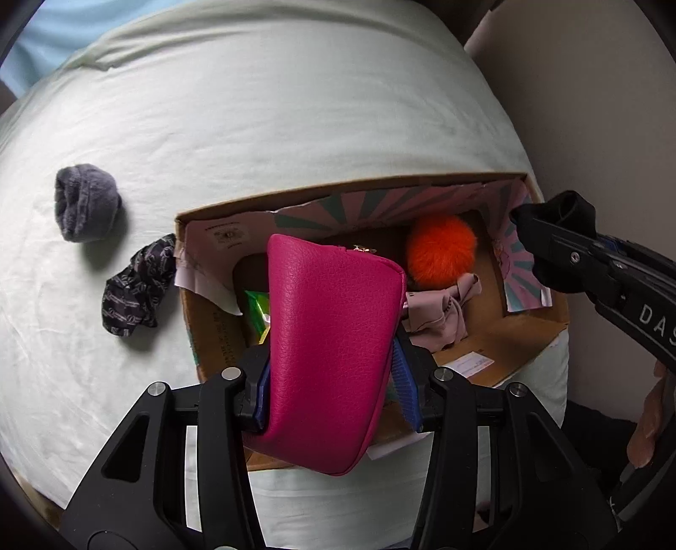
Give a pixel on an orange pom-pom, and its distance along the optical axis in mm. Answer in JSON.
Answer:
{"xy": [442, 250], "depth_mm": 207}

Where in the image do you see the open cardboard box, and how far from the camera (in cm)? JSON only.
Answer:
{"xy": [338, 193], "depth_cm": 16.6}

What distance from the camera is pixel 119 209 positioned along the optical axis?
212 mm

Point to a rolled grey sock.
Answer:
(85, 203)

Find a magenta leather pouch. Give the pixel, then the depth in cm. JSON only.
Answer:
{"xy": [330, 351], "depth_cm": 8.6}

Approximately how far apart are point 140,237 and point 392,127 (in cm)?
32.5

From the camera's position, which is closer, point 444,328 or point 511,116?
point 444,328

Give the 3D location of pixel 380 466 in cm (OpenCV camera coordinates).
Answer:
(4.9, 22.7, 21.8)

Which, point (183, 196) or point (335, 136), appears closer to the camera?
point (183, 196)

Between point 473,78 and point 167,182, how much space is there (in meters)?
0.53

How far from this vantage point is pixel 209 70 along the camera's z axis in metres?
0.27

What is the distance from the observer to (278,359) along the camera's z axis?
0.265 feet

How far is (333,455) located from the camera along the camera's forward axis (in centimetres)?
7.6

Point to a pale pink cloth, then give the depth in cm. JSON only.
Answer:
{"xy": [439, 313], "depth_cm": 19.8}

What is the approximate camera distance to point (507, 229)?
239mm

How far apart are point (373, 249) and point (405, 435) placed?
0.558 feet

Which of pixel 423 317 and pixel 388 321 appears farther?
pixel 423 317

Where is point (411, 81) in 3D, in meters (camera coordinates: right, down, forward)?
(0.115, -0.275, 0.317)

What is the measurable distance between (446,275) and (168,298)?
264 millimetres

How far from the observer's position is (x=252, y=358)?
85mm

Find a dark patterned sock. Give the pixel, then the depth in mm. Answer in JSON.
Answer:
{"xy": [135, 288], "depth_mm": 181}

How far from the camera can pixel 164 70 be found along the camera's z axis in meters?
0.25

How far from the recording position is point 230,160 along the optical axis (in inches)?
9.98
